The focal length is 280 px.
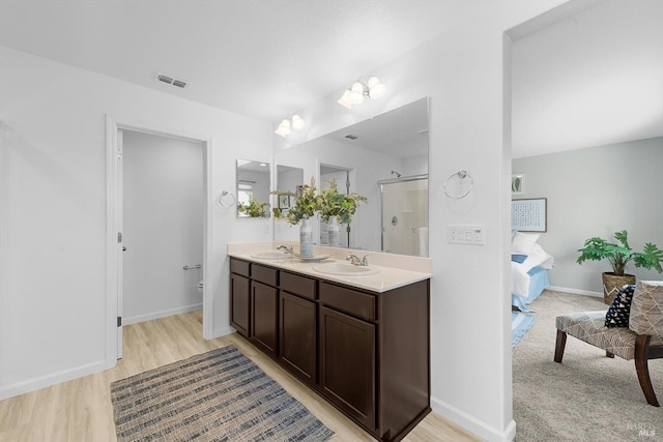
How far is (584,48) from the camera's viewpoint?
1.89m

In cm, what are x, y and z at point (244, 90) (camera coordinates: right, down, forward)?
(-78, -118, 252)

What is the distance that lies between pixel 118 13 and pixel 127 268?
2.63 meters

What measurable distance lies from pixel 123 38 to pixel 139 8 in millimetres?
378

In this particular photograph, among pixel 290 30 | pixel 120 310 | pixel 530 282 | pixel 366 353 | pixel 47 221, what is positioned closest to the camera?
pixel 366 353

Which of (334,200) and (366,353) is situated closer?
(366,353)

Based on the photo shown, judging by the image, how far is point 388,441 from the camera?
1.47 m

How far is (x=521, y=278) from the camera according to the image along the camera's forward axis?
350 centimetres

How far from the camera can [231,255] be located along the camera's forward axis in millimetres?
2904

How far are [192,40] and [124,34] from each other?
1.31 ft

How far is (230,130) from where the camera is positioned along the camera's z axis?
2988 millimetres

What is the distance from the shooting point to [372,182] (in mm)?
2268

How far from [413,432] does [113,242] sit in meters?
2.60

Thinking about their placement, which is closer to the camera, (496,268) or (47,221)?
(496,268)

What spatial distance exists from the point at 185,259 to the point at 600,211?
6092mm

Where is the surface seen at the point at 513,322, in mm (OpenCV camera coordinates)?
(2136, 1193, 3268)

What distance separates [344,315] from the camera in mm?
1596

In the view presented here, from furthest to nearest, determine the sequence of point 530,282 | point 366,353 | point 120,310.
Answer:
1. point 530,282
2. point 120,310
3. point 366,353

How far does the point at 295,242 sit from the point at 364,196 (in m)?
1.15

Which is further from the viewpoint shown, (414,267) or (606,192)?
(606,192)

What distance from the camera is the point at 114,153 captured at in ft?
7.56

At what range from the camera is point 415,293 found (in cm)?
166

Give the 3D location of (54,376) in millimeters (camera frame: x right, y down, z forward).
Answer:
(-2042, 1145, 2049)
